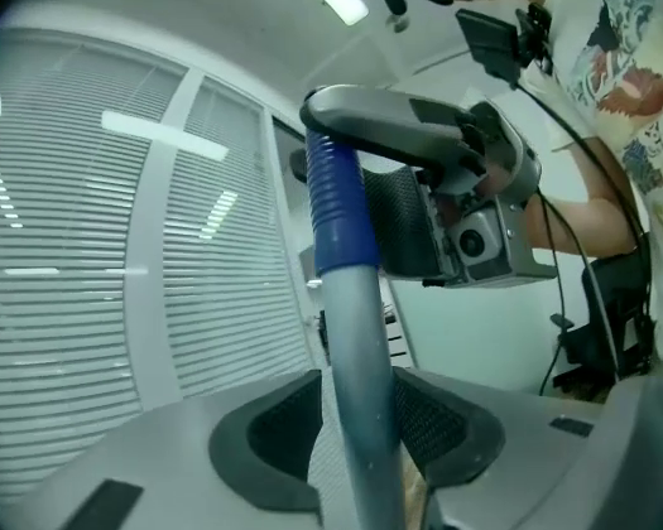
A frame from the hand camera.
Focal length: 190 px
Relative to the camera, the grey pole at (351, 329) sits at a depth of 0.065 m.
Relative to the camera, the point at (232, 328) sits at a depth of 0.472 m.
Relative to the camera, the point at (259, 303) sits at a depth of 0.565 m.
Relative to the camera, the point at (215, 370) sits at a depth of 0.392 m.
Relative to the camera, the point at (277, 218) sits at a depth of 0.762 m.
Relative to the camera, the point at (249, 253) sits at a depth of 0.607 m.
